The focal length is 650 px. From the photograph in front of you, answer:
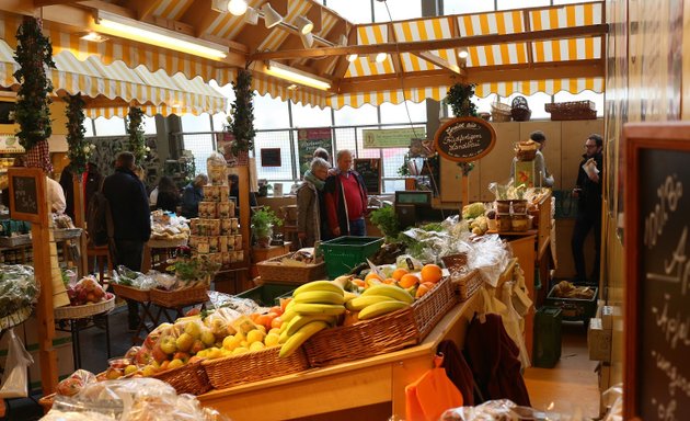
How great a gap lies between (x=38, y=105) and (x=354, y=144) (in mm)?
9001

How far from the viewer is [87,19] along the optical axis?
455 cm

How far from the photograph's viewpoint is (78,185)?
7996mm

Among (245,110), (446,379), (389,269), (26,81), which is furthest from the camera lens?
(245,110)

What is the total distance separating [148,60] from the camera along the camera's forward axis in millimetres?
5422

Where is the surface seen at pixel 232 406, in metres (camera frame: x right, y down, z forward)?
(-0.47, 0.82, 2.71)

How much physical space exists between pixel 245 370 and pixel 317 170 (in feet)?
14.8

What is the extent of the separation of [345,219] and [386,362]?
477 centimetres

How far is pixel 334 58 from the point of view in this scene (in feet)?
27.2

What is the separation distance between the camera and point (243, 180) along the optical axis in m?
6.73

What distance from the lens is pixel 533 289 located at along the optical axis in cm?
543

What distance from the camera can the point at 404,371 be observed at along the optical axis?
8.11 ft

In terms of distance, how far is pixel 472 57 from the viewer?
8.70m

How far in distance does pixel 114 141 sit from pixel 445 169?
9070mm

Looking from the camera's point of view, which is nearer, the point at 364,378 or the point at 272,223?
the point at 364,378

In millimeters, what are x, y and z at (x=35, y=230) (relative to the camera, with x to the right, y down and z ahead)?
(-2023, 133, 4238)

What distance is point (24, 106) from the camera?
4.17 meters

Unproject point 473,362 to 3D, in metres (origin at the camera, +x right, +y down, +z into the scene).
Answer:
(0.59, 0.69, 2.96)

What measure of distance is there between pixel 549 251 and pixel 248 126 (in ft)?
10.9

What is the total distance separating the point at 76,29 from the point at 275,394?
3235mm

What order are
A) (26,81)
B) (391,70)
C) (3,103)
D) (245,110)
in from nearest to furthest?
(26,81), (245,110), (391,70), (3,103)

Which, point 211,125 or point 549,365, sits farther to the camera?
point 211,125
